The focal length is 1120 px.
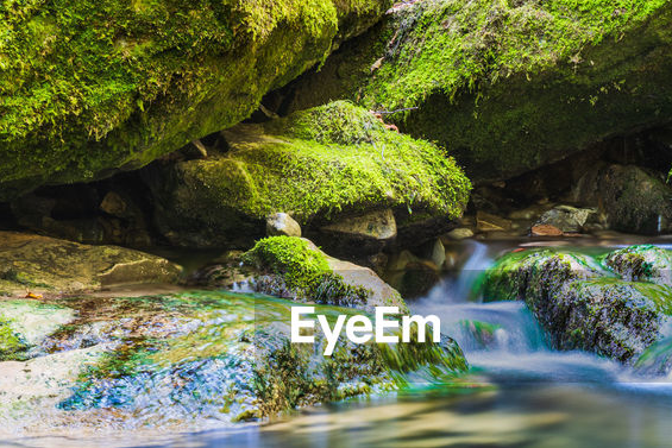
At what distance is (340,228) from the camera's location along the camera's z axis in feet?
26.5

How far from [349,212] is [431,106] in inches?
70.3

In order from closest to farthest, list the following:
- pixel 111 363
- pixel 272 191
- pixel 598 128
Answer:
pixel 111 363
pixel 272 191
pixel 598 128

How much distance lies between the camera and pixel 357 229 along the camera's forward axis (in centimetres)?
811

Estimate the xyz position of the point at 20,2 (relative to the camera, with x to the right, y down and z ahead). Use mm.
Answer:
(-1590, -1117, 6141)

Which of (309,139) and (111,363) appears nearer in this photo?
(111,363)

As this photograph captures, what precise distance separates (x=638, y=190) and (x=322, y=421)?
4.86 meters

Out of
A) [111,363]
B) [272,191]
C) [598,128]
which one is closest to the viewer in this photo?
[111,363]

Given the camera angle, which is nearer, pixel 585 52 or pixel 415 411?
pixel 415 411

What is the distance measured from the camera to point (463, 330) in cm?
754

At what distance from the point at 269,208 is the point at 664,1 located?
3.48 m

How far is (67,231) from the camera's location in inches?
303

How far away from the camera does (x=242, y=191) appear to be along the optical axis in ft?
25.3

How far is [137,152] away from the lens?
271 inches

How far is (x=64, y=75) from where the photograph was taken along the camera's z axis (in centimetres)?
631

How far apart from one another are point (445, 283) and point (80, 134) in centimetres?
328

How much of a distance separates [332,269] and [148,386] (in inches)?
73.4

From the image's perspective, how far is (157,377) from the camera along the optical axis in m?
5.72

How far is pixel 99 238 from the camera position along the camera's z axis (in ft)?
25.6

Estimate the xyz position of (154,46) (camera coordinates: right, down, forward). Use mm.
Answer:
(-987, -967, 6507)

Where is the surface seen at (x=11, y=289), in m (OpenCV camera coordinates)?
(-1.82, 0.38, 6.64)

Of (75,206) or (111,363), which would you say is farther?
(75,206)

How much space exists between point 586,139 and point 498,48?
1.16m
